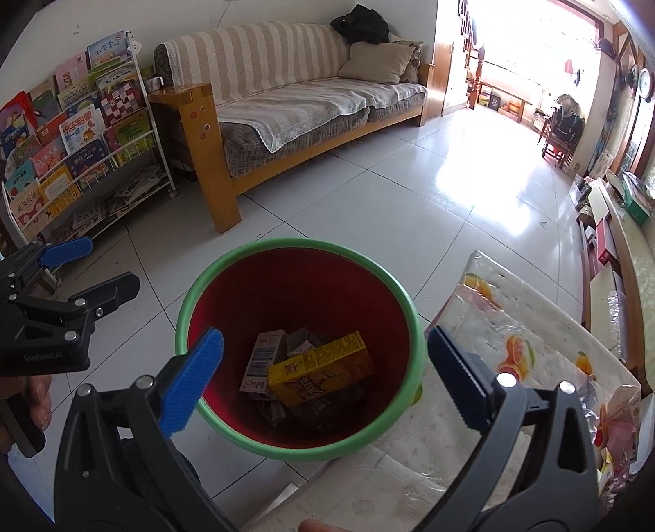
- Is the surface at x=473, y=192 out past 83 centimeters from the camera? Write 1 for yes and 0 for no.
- 1
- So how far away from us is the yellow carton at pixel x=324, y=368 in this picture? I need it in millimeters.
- About 269 millimeters from the camera.
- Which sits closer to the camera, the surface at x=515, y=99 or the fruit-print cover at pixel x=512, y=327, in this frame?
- The fruit-print cover at pixel x=512, y=327 is closer.
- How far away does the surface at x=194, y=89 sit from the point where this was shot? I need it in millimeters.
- It's roughly 553 millimeters from the lens.
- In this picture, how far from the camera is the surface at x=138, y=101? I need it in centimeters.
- That's 77.5 centimeters.
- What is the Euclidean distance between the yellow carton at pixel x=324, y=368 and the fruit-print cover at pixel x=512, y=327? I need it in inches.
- They're about 9.6 inches apart.
